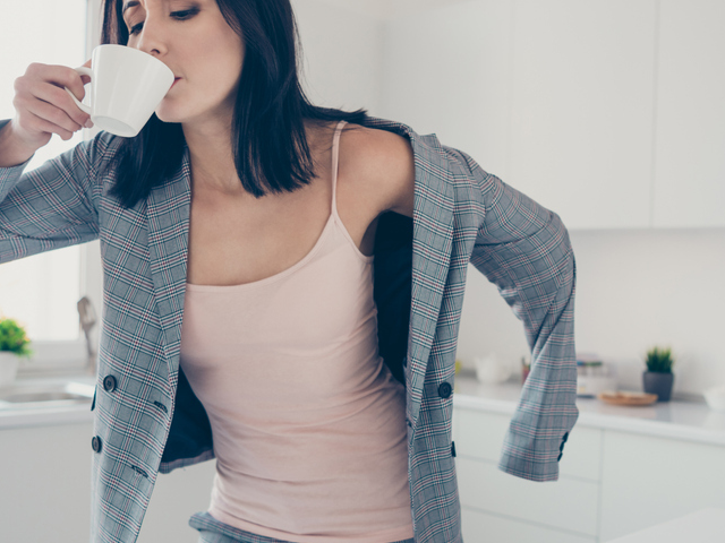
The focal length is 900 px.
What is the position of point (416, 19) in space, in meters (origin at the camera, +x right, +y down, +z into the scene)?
(0.22, -1.01, 3.69)

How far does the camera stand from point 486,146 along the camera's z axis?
11.1 feet

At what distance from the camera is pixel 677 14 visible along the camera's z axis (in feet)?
9.28

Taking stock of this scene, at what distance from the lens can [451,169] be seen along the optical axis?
121 centimetres

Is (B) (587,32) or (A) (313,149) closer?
(A) (313,149)

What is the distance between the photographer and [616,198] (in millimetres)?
2967

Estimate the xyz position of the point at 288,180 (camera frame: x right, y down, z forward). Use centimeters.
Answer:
(-10, -12, 122)

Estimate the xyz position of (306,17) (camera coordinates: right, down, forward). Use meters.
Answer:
(-0.22, -1.02, 3.71)

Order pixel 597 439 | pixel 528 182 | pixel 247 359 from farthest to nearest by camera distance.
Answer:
pixel 528 182 > pixel 597 439 > pixel 247 359

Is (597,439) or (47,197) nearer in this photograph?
(47,197)

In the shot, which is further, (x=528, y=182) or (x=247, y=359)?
(x=528, y=182)

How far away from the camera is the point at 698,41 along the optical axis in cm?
278

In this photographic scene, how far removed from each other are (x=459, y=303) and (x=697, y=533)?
54 centimetres

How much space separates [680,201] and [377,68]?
1555 millimetres

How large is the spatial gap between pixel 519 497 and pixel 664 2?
5.40ft

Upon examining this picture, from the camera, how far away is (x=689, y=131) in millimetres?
2781

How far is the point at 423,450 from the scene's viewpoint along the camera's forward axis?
1.21 metres

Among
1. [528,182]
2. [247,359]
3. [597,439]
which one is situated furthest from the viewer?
[528,182]

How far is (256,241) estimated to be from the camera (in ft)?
4.02

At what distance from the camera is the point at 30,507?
7.96 ft

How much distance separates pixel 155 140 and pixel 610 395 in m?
2.11

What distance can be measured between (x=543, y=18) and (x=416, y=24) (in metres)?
0.65

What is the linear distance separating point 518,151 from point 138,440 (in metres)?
2.33
